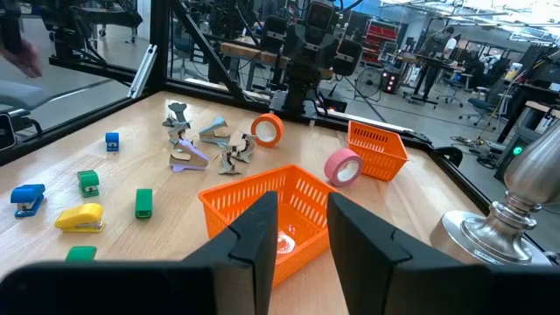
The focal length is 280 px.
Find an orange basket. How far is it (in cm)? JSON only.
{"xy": [378, 157], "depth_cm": 51.8}
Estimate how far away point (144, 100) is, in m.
0.641
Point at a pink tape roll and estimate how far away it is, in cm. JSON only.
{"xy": [345, 162], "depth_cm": 44.9}
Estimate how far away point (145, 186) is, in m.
0.366
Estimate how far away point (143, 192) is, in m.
0.324
